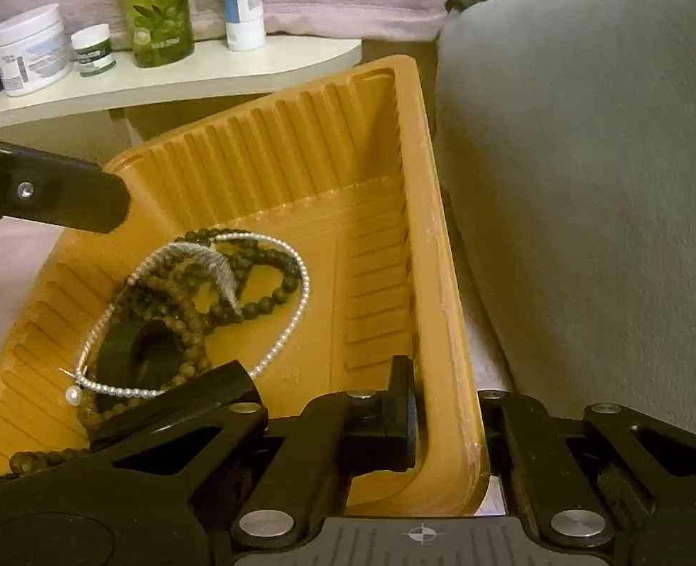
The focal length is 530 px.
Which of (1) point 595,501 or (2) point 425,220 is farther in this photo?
(2) point 425,220

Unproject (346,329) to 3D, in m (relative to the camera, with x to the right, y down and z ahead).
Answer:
(-0.001, 0.019, 0.218)

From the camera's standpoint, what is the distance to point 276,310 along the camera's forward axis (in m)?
0.243

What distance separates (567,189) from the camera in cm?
19.0

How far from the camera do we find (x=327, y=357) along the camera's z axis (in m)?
0.211

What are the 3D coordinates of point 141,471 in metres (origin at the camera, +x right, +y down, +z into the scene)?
(-0.031, 0.028, 0.070)

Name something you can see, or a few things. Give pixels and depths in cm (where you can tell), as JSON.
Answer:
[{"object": "small green-labelled jar", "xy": [90, 49], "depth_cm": 33.4}, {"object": "dark bead necklace", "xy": [263, 281]}, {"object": "white tub", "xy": [31, 49], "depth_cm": 31.9}, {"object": "pale shelf", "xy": [209, 81], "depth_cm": 31.1}, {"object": "mustard-yellow plastic tray", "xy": [308, 150], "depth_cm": 29.5}, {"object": "silver beaded chain", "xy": [307, 285]}]

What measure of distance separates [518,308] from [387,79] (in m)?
0.142

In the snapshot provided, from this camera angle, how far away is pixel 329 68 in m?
0.322

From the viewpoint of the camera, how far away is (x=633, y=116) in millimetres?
162

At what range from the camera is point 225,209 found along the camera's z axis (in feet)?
1.020

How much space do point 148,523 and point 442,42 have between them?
0.332 meters

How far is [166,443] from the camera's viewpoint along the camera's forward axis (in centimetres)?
8.0

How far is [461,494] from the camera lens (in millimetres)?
92

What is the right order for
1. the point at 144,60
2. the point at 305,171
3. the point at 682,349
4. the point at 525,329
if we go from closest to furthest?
the point at 682,349 < the point at 525,329 < the point at 305,171 < the point at 144,60

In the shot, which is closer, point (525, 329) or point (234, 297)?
point (525, 329)

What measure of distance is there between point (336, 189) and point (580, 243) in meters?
0.157

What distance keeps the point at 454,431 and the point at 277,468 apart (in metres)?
0.040
